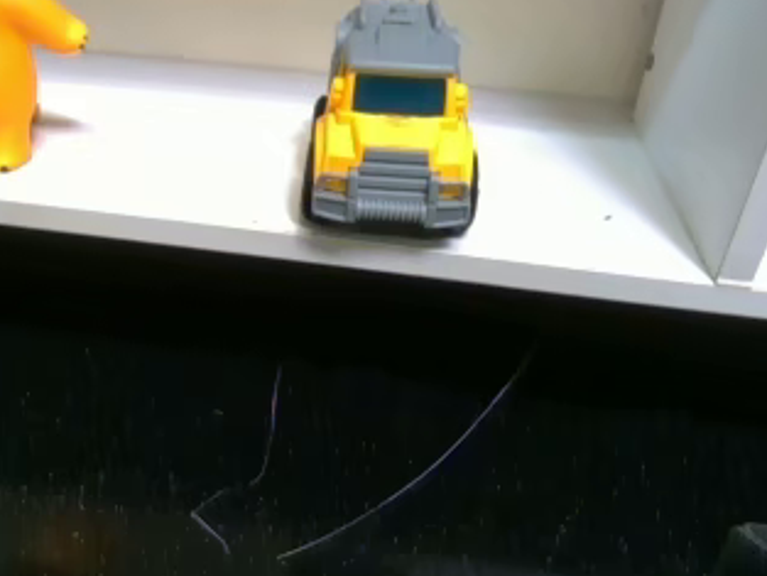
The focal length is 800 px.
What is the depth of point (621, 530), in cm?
30.9
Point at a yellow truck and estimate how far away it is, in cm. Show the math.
Position in the image: (390, 172)
Opposite edges: (318, 106), (467, 120)
Span in the image = sqrt((467 - 318)^2 + (120 - 106)^2) = 150 px
True span: about 5.3 cm
Distance from the camera = focal length * true span / span in the image = 800 * 5.3 / 150 = 28.3 cm
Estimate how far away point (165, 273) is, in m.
0.45
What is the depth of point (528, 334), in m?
0.41
